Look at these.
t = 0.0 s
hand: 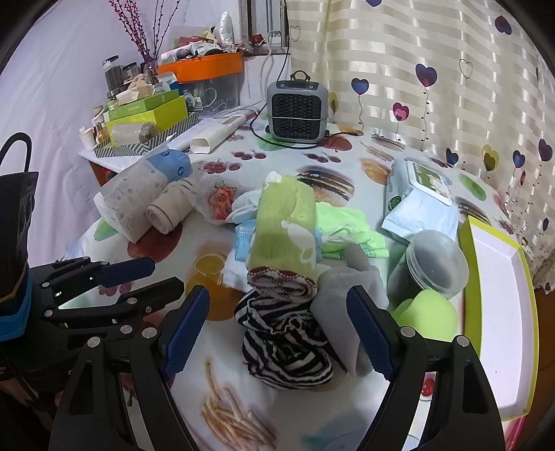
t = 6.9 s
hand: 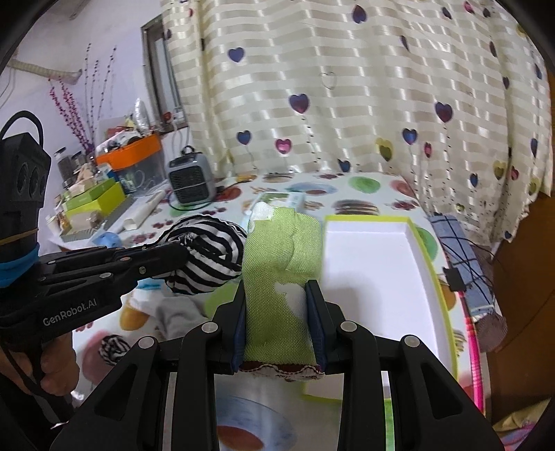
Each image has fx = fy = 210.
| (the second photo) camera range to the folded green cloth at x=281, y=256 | 4.6 inches |
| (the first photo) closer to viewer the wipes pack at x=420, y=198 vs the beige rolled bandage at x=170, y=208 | the wipes pack |
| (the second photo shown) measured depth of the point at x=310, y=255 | 5.0 inches |
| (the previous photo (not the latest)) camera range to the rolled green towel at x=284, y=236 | 6.0 inches |
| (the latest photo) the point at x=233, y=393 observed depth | 6.7 inches |
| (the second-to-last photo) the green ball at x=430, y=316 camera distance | 4.4 inches |
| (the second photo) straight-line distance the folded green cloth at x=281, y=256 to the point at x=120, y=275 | 3.6 inches |
